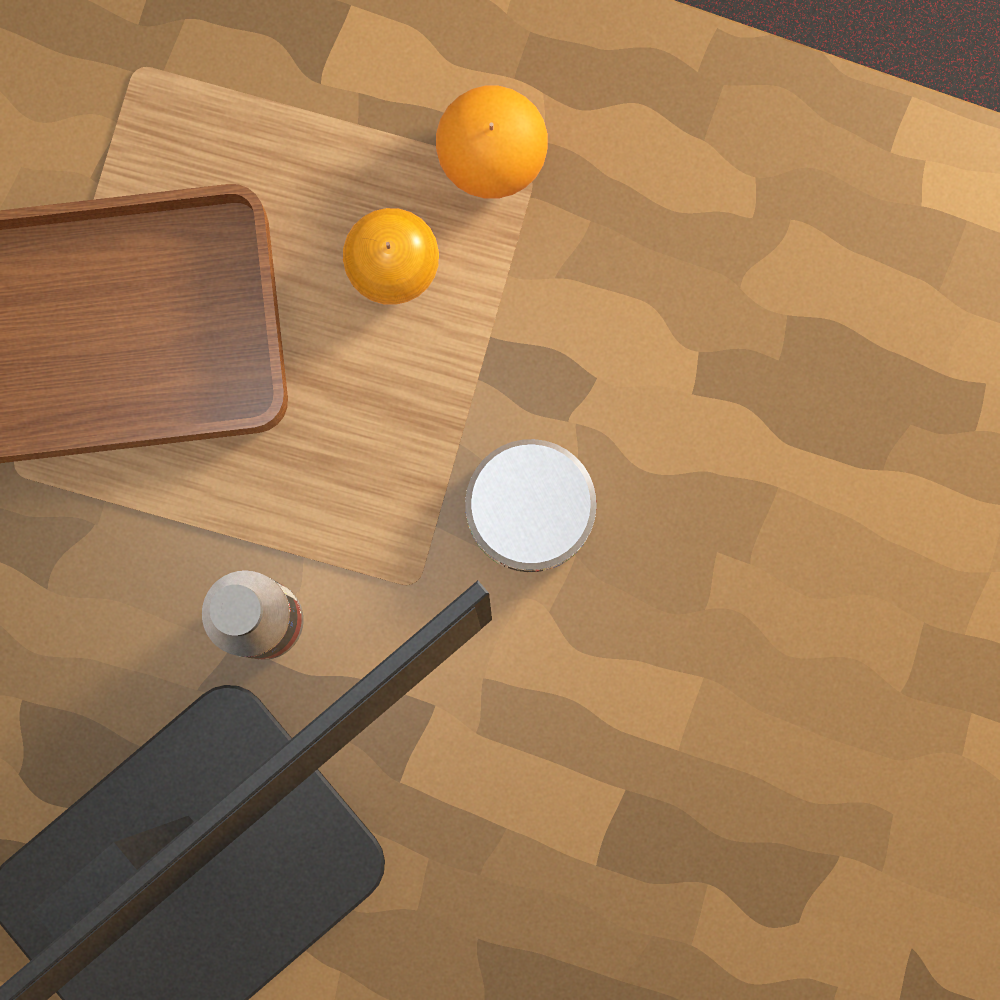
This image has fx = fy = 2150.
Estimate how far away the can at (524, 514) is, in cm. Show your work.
Actual size ≈ 8.5 cm
Endpoints: (500, 564), (559, 446)
Size in the image = sqrt((559 - 500)^2 + (564 - 446)^2) = 132 px
Distance = focal length * actual size / size in the image = 2150 * 8.5 / 132 = 138.4 cm
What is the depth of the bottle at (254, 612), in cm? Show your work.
Actual size ≈ 5.1 cm
Endpoints: (233, 654), (271, 579)
Size in the image = sqrt((271 - 233)^2 + (654 - 579)^2) = 84 px
Distance = focal length * actual size / size in the image = 2150 * 5.1 / 84 = 130.5 cm
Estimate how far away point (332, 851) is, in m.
1.395
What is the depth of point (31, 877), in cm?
139.4
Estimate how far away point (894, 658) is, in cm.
141.6
